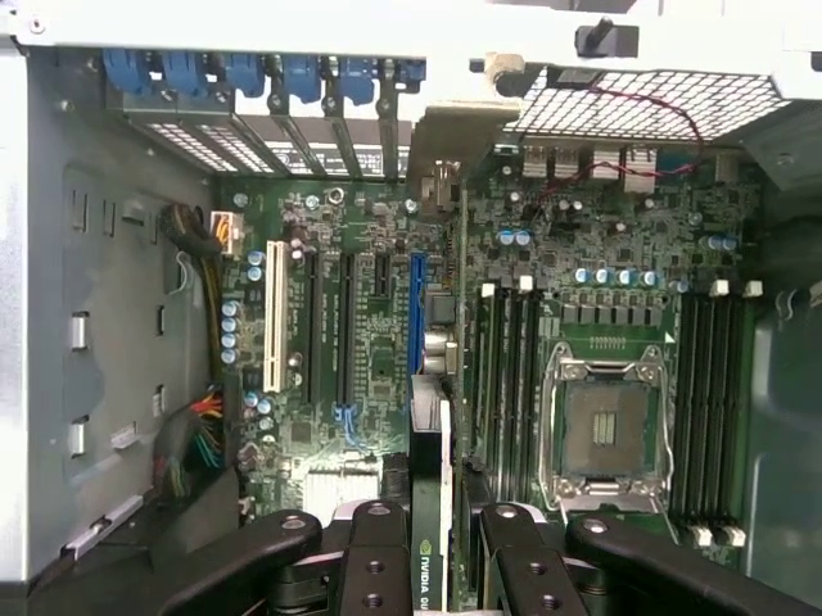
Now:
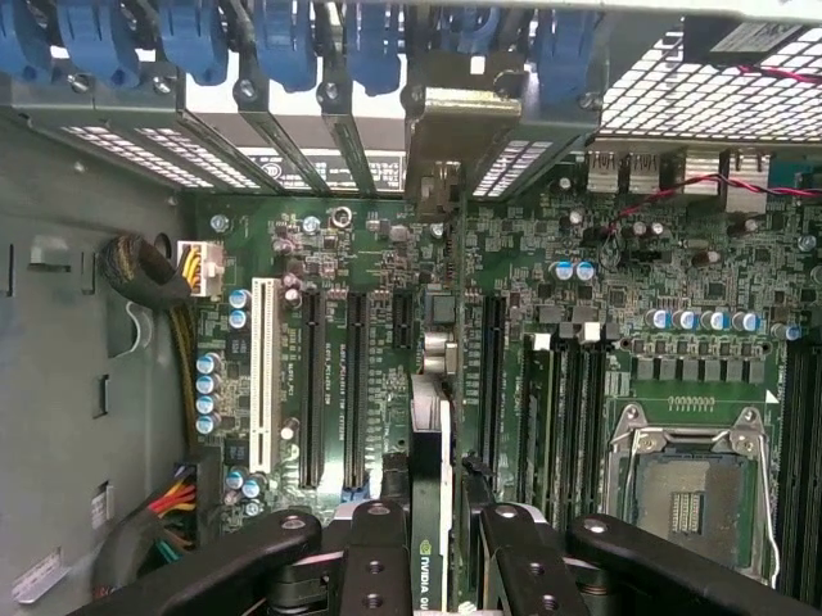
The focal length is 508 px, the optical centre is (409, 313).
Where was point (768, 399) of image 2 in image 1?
[667, 339]
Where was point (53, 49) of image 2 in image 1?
[152, 74]
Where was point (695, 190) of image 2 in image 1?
[601, 175]
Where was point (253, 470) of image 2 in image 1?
[266, 390]
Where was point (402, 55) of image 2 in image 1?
[375, 80]
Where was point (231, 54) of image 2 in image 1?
[267, 78]
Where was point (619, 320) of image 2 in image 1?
[551, 277]
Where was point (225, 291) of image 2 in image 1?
[244, 253]
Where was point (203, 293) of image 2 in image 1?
[230, 251]
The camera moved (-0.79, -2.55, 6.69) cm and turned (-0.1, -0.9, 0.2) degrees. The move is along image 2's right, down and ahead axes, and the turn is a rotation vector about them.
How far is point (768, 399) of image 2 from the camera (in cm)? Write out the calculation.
Same point in image 1: (667, 339)
Lens distortion: small
Without the rotation = (667, 339) rotated by (0.1, 0.9, -0.2) degrees = (677, 337)
Parallax in x = 677 − 768 = -91 px
Pixels from centre = 677 − 409 = 268 px
Depth = (focal length × move right − pixels from centre × move ahead) ÷ parallax = (508 × (-0.79) − 268 × 6.69) ÷ (-91) = (-401.32 − 1792.92) ÷ (-91) = -2194.24 ÷ (-91) = 24.1 cm
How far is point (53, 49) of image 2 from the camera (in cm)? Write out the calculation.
Same point in image 1: (152, 74)
Lens distortion: small
Without the rotation = (152, 74) rotated by (0.1, 0.9, -0.2) degrees = (161, 76)
Parallax in x = 161 − 53 = 108 px
Pixels from centre = 161 − 409 = -248 px
Depth = (focal length × move right − pixels from centre × move ahead) ÷ parallax = (508 × (-0.79) − (-248) × 6.69) ÷ 108 = (-401.32 − (-1659.12)) ÷ 108 = 1257.8 ÷ 108 = 11.6 cm
